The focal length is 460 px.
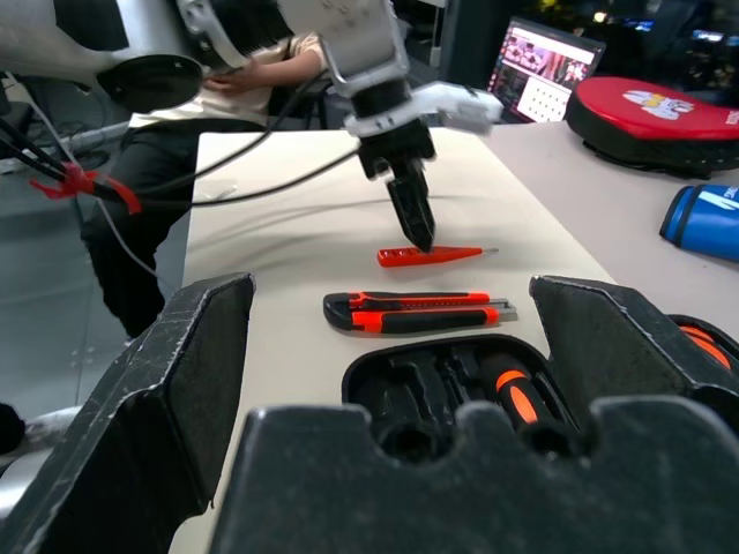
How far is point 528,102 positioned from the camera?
97.8 cm

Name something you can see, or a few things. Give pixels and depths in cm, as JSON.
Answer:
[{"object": "case", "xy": [463, 387], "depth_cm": 29.9}]

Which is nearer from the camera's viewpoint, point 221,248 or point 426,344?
point 426,344

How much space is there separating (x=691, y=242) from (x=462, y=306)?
265mm

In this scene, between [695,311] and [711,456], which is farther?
[695,311]

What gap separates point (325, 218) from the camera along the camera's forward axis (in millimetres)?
475

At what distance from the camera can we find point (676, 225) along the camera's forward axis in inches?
18.14

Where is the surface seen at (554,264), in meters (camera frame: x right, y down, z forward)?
(0.179, -0.009, 0.431)

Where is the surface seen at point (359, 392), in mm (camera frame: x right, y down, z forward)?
(-3, 76, 295)

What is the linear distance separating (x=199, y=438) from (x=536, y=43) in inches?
41.86

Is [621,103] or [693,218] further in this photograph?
[621,103]

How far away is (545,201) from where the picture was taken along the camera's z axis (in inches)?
20.84

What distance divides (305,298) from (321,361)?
0.227 ft

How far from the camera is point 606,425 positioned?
2.03 inches

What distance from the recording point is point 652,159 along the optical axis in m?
0.57

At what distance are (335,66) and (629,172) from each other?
0.46 metres

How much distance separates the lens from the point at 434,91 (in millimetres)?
369

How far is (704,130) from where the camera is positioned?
55.3cm
